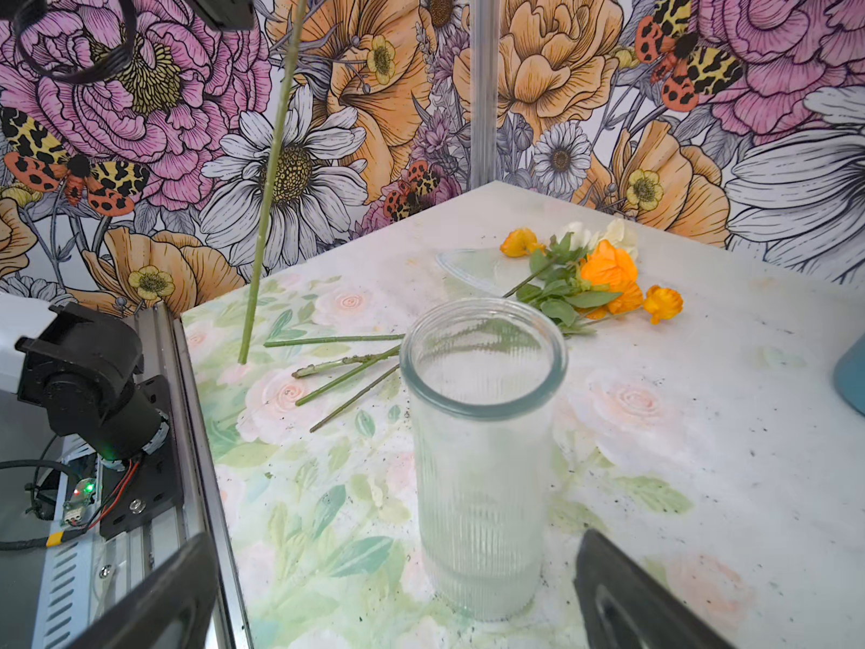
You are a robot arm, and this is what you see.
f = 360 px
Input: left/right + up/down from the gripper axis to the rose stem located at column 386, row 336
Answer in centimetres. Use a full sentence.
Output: Move the gripper 0.8 centimeters to the left and 12.2 centimeters down.
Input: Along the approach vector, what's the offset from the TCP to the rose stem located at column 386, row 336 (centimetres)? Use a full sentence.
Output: Along where the gripper points, the separation between its tips and the rose stem located at column 386, row 336 is 37.3 centimeters.
